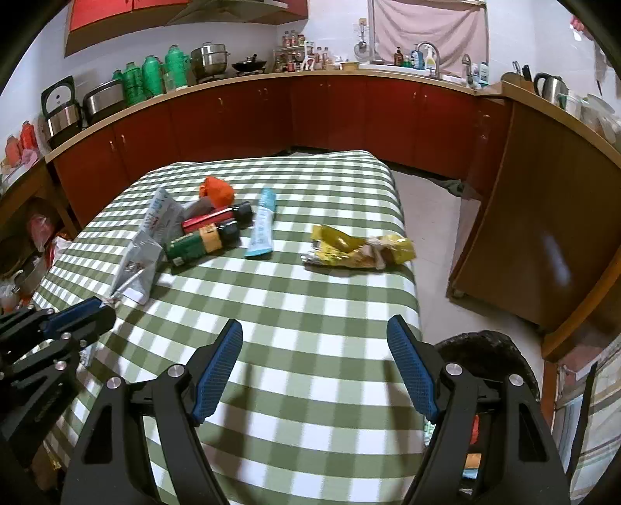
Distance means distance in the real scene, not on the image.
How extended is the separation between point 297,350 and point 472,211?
0.841 m

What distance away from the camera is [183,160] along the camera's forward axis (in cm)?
112.8

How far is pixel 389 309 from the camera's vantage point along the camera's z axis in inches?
6.08

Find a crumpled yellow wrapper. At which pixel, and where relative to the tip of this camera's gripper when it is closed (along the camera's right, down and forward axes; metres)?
(357, 247), offset (0.031, -0.047, 0.046)

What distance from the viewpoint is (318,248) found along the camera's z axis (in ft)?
0.602

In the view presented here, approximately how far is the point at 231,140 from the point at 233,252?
148.8 centimetres

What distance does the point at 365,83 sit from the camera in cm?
131.3

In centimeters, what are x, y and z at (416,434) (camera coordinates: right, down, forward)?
(5.5, 9.3, 9.5)

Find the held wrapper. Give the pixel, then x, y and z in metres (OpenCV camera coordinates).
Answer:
(136, 268), at (-0.138, 0.006, 0.148)

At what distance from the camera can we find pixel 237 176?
0.327 meters

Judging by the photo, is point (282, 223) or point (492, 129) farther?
point (492, 129)

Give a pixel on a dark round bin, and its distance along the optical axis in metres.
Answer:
(485, 354), 0.221 metres

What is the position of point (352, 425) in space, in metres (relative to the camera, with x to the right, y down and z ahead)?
(0.020, 0.085, 0.102)

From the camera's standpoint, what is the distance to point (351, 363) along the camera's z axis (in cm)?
12.8

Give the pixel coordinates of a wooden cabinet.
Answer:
(536, 233)

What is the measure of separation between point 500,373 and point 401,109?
167.0 centimetres

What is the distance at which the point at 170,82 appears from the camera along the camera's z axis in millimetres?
881

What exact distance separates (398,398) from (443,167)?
177.4 cm

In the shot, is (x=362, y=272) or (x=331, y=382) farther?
(x=362, y=272)

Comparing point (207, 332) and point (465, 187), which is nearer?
point (207, 332)

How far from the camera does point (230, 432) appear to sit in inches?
3.85
